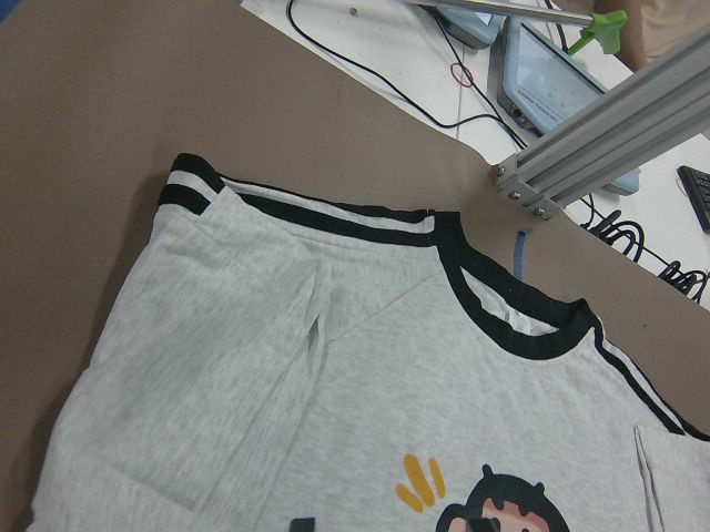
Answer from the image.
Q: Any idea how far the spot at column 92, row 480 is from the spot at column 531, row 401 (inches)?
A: 12
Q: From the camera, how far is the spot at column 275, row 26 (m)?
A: 0.56
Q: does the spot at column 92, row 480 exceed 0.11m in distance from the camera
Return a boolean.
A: true
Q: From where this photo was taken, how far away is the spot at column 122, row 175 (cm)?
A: 28
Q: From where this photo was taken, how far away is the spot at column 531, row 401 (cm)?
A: 39
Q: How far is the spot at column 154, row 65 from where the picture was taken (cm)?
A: 32
